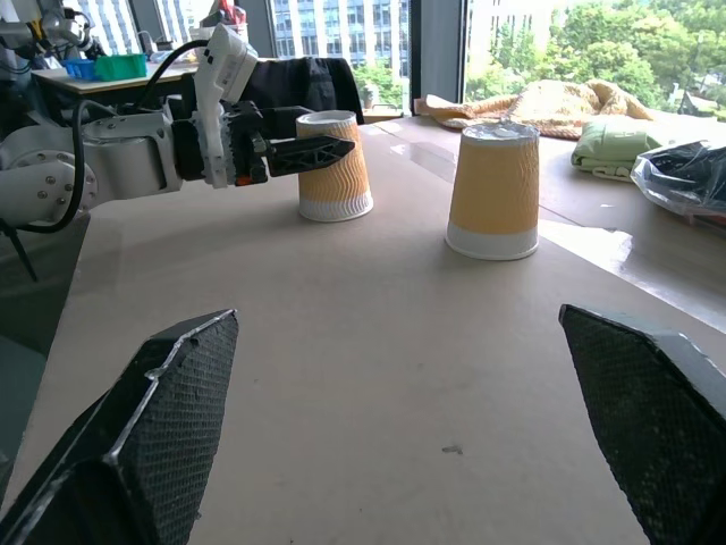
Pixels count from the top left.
Prompt: The point at (120, 123) closer than the point at (393, 388)? Write 1 for yes and 0 for no.
Response: 0

Prompt: Less than 100 mm between the lens and the point at (511, 405)? Write 1 for yes and 0 for no.
Response: 0

Prompt: Measure the straight-line distance from the point at (205, 136) to the point at (120, 123). (in mm) Roughly is fine. Digits only.
Response: 69

Prompt: Does the point at (253, 110) fall at a range of less than 200 mm from the camera? Write 1 for yes and 0 for no.
Response: 0

Prompt: Check which of the point at (332, 495) and the point at (209, 454) is farther from the camera.
Response: point at (332, 495)

Prompt: Range to the point at (205, 136) (mm)? Roughly is fine. Digits only.
Response: 335

